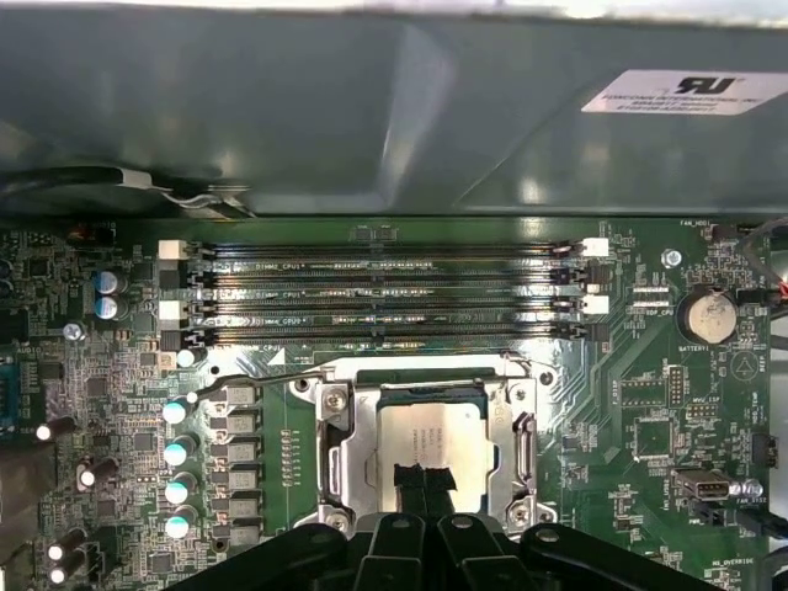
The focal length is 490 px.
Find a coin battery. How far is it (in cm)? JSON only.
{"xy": [711, 317], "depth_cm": 19.2}
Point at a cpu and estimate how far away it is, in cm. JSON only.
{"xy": [431, 434], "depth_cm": 18.2}
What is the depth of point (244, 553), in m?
0.10
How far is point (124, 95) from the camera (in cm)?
8.7
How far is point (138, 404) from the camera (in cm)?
18.2
